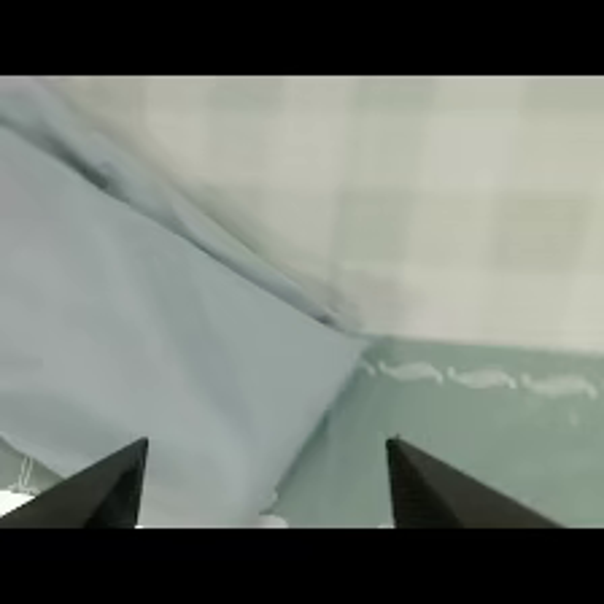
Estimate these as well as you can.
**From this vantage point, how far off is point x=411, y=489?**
0.174 m

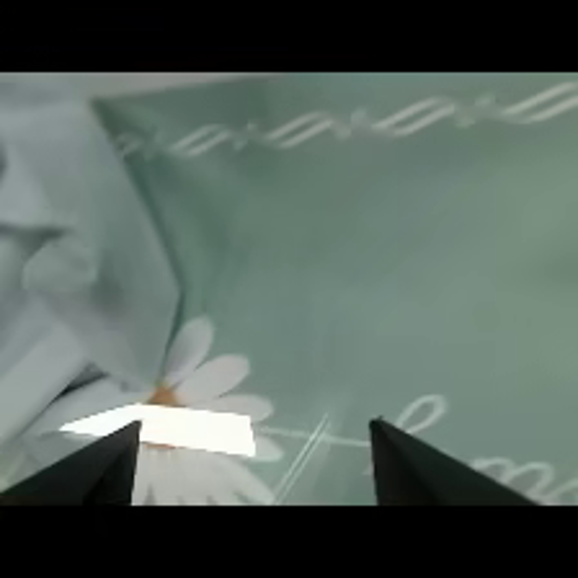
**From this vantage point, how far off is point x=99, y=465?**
0.155 m

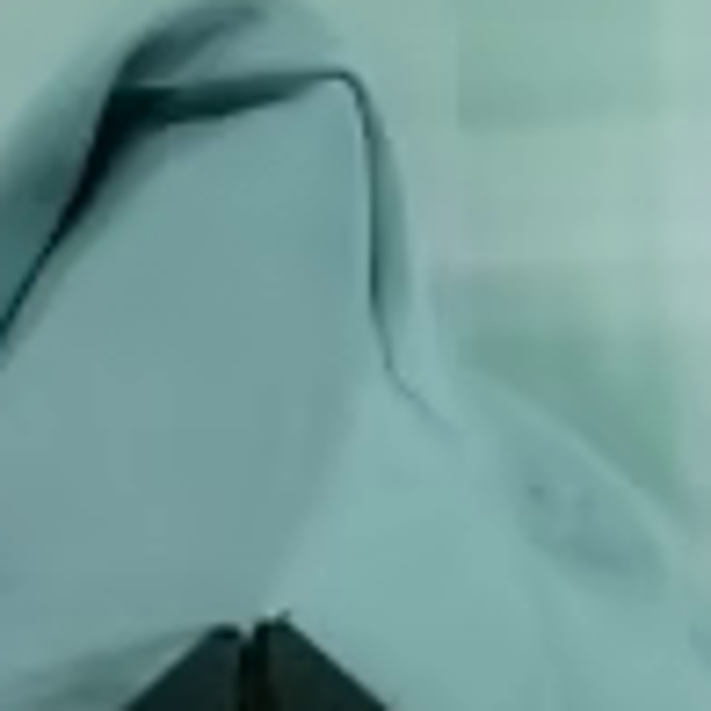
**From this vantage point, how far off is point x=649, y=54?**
0.334 m

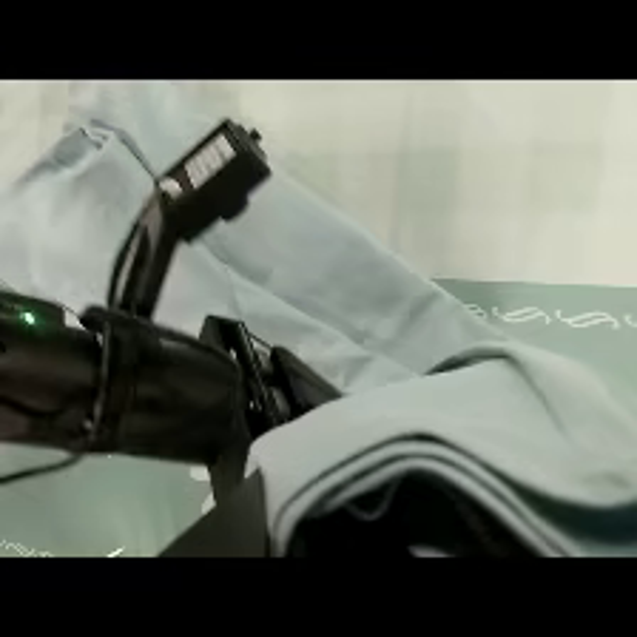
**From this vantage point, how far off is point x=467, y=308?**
0.407 m

